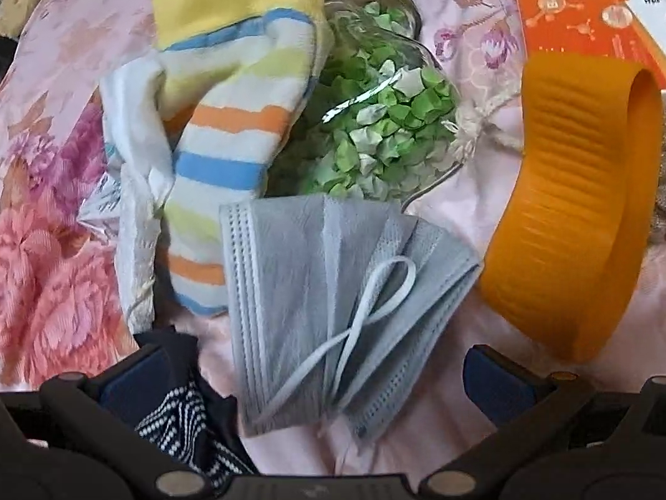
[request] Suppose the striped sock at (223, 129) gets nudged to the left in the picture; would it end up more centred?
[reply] no
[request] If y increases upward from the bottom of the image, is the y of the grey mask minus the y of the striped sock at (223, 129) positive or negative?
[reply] negative
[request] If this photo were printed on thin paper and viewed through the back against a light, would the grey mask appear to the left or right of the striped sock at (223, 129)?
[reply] left
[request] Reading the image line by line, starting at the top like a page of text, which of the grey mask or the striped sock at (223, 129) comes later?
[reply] the grey mask
